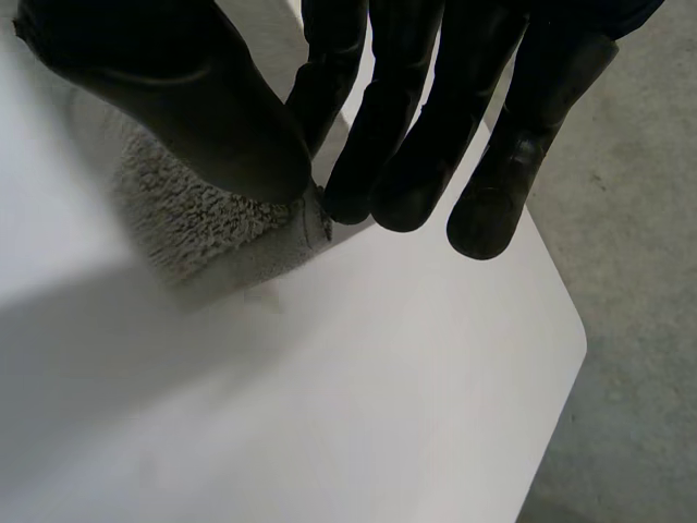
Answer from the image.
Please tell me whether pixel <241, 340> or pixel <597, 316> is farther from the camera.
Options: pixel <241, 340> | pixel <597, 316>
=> pixel <597, 316>
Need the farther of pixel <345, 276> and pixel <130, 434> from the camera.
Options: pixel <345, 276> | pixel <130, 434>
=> pixel <345, 276>
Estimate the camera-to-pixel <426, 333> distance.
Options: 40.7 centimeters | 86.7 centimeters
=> 40.7 centimeters
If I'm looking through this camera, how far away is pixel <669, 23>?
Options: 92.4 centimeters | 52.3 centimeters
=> 52.3 centimeters
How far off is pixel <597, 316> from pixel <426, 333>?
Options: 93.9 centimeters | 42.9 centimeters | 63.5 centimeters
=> 42.9 centimeters
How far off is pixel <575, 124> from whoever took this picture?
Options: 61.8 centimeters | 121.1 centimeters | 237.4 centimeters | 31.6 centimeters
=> 61.8 centimeters
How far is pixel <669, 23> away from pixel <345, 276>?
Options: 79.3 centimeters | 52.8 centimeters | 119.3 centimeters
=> 52.8 centimeters
